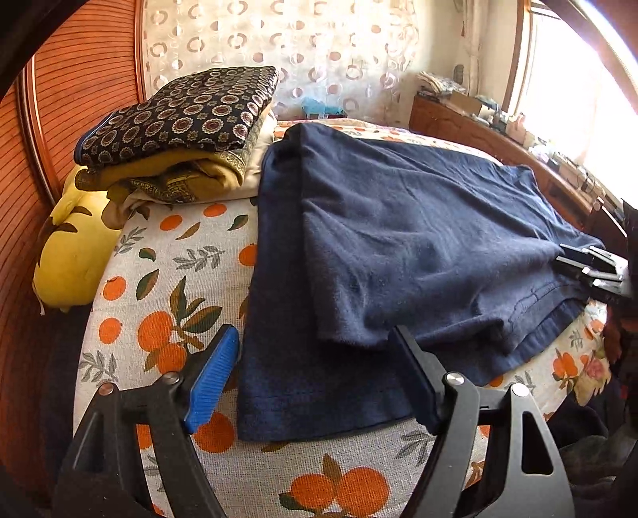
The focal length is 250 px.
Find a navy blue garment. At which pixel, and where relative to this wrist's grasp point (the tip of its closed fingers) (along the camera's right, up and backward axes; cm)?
(399, 247), offset (5.7, 4.8, -2.4)

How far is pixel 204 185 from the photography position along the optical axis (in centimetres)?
17.5

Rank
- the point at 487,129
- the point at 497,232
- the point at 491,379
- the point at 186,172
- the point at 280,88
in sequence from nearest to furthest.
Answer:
the point at 491,379
the point at 186,172
the point at 497,232
the point at 487,129
the point at 280,88

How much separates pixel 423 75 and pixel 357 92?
0.669 m

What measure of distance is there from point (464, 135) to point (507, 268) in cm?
189.5

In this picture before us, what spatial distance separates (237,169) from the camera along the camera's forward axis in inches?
7.00

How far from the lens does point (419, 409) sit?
69mm

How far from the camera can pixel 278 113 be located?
1739mm

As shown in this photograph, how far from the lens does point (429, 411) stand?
61mm

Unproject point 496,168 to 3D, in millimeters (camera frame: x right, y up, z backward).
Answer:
(343, 188, -338)

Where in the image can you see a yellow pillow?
[72,255]

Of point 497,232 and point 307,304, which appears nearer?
point 307,304

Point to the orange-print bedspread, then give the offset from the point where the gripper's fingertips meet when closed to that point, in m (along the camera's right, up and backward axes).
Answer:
(168, 279), offset (-0.095, 0.027, -0.012)

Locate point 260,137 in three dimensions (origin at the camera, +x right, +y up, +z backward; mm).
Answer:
(-55, 138, -230)

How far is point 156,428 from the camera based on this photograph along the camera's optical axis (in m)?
0.046

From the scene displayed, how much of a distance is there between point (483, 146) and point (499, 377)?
1834 millimetres

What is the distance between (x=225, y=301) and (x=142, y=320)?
0.182ft

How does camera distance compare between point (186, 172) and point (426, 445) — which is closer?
point (426, 445)

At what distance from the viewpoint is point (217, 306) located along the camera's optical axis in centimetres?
13.4

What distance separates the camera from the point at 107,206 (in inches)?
7.33
